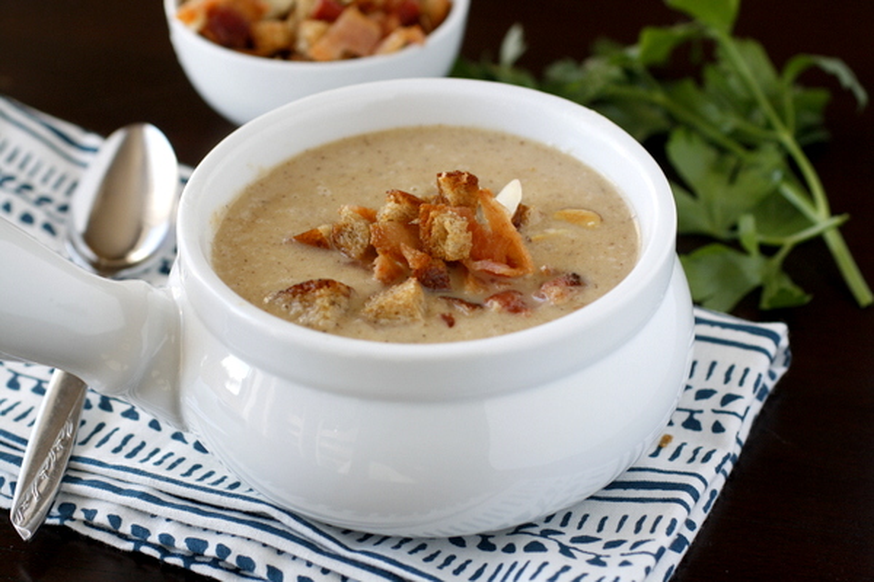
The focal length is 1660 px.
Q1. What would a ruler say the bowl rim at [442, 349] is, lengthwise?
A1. It comes to about 10.8 cm.

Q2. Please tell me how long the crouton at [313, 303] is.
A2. 2.0 cm.

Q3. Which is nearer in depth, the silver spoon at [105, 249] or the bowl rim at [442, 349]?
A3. The bowl rim is closest.

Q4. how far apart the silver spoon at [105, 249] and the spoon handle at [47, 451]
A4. Approximately 10.8 cm.

